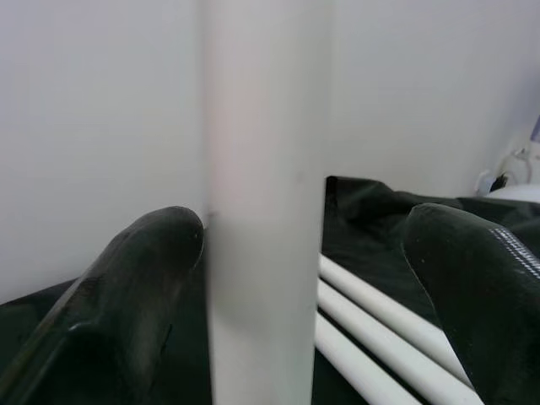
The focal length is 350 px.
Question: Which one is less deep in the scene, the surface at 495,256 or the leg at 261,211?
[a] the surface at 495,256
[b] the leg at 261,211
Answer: [a]

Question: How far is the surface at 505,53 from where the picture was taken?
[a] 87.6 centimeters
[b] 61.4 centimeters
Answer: [a]

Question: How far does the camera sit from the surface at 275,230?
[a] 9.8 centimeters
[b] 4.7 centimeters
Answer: [a]

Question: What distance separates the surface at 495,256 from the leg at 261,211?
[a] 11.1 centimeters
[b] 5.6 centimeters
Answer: [b]

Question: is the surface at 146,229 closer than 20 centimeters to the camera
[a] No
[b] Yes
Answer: [b]

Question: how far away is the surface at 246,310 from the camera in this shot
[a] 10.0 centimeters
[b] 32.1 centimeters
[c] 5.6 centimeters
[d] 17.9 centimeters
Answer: [a]

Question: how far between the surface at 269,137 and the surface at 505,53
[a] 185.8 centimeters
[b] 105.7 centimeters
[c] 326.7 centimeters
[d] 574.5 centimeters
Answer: [b]

